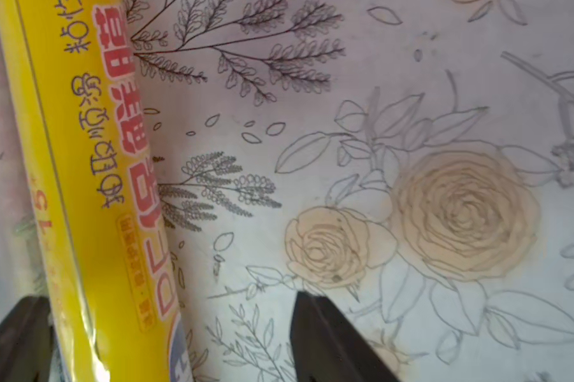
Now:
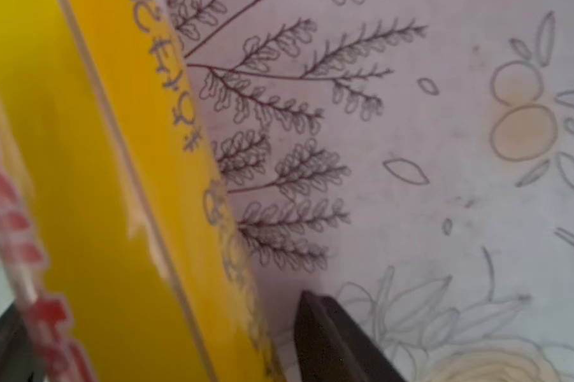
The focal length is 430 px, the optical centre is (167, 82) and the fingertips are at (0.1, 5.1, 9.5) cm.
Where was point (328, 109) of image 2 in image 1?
out of view
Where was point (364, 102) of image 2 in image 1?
out of view
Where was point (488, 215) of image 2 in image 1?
[448, 45]
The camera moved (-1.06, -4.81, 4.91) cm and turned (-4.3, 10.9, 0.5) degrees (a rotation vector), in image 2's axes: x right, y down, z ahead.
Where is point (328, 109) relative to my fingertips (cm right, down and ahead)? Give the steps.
Same point in image 1: out of view, so can't triangulate
Depth by eye: about 9.2 cm
Right of the camera = (x - centre x) * depth / focal length = (328 - 167) * 9.2 / 430 = 3.4 cm
Down from the camera = (y - centre y) * depth / focal length = (109 - 82) * 9.2 / 430 = 0.6 cm
Offset = (right, down, depth) - fingertips = (3.4, 0.6, 9.2) - (0.1, 5.1, 9.5) = (3.3, -4.5, -0.3) cm
Between the fingers? no
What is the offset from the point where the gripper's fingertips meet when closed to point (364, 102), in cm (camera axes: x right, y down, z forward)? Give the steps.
Same point in image 1: out of view, so can't triangulate
Depth by eye: about 9.1 cm
Right of the camera = (x - centre x) * depth / focal length = (364 - 167) * 9.1 / 430 = 4.2 cm
Down from the camera = (y - centre y) * depth / focal length = (102 - 82) * 9.1 / 430 = 0.4 cm
Offset = (right, down, depth) - fingertips = (4.2, 0.4, 9.1) - (0.1, 5.1, 9.5) = (4.1, -4.7, -0.4) cm
Between the fingers? no
